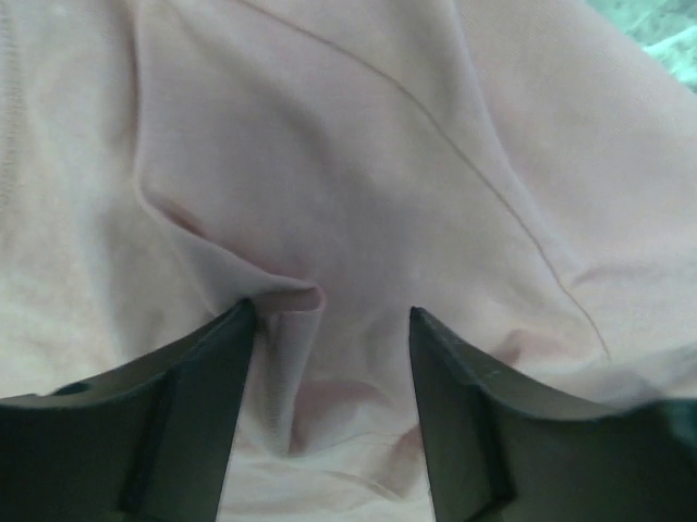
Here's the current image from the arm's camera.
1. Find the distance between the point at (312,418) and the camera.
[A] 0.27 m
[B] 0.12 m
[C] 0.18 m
[C]
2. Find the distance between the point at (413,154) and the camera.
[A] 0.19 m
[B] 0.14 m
[B]
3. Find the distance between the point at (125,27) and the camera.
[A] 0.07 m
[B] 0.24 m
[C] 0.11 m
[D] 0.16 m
[C]
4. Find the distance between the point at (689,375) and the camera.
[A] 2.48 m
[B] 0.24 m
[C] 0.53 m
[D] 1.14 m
[B]
